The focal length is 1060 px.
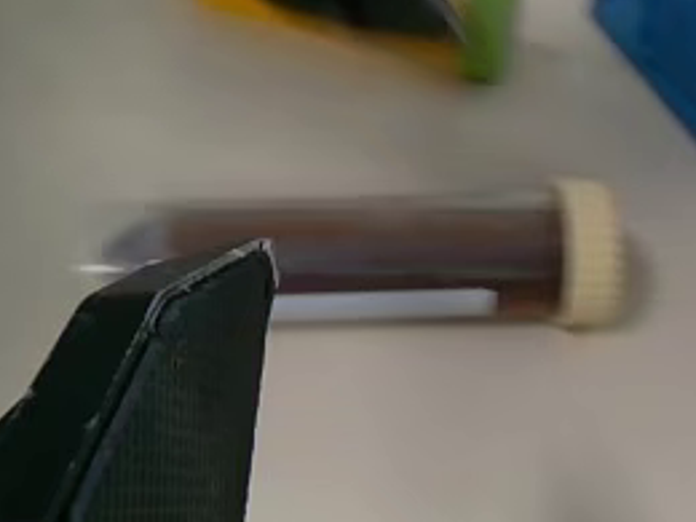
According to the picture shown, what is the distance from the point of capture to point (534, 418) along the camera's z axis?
21.2 centimetres

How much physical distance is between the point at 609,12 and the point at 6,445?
0.303 m

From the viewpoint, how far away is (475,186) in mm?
269

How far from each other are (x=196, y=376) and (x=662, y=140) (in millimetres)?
236

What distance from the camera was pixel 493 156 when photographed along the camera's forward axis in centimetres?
28.1

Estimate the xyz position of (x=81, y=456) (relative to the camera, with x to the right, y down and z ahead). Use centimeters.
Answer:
(-1.6, 1.2, 6.8)

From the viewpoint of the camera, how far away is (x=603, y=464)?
0.203m

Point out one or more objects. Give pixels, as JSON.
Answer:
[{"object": "yellow tube", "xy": [413, 41]}]

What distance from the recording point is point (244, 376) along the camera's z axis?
0.097m

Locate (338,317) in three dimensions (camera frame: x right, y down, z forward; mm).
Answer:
(-1, 12, 229)

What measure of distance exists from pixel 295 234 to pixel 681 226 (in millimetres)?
103

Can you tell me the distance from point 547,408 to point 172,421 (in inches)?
5.80

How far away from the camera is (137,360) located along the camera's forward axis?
7.6 centimetres

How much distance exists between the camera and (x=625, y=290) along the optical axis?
0.243m

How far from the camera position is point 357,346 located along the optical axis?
8.93 inches
